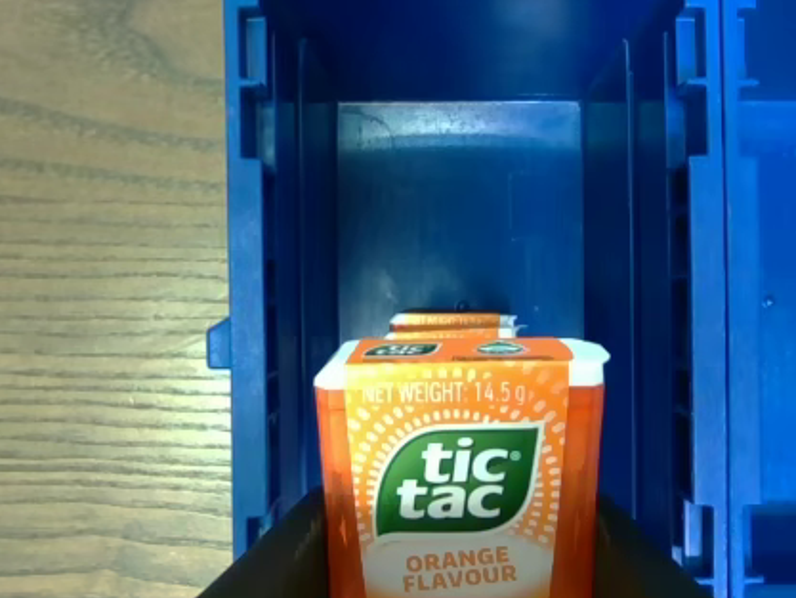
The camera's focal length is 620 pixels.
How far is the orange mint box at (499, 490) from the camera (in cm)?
8.2
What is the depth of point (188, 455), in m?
0.20
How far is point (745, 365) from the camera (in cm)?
12.2
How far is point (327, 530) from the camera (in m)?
0.09
